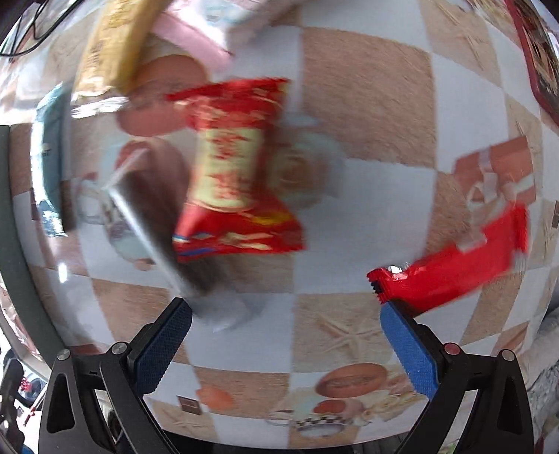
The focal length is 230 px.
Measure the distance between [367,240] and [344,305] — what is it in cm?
4.2

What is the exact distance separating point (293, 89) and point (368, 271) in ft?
0.330

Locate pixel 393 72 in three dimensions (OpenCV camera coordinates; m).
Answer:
(0.056, -0.077, 0.084)

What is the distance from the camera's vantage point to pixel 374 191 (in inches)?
4.12

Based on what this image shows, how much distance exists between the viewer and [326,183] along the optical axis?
105 millimetres

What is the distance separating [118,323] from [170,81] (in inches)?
6.91

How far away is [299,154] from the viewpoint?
0.101 m

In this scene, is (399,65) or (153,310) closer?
(399,65)

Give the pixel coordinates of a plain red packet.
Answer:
(458, 266)

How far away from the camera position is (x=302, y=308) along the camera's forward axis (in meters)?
0.127

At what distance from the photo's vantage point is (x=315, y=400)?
0.163 metres

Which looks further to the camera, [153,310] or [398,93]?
[153,310]

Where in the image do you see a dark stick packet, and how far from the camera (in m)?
(160, 224), 0.105 m

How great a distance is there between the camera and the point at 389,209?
4.22 inches

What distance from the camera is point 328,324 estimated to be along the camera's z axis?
13.1 centimetres

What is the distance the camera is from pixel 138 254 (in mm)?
120

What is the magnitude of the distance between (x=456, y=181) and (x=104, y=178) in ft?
0.674

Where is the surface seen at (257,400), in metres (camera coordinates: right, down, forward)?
(-0.021, 0.159, 0.165)

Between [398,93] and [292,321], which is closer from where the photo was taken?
[398,93]
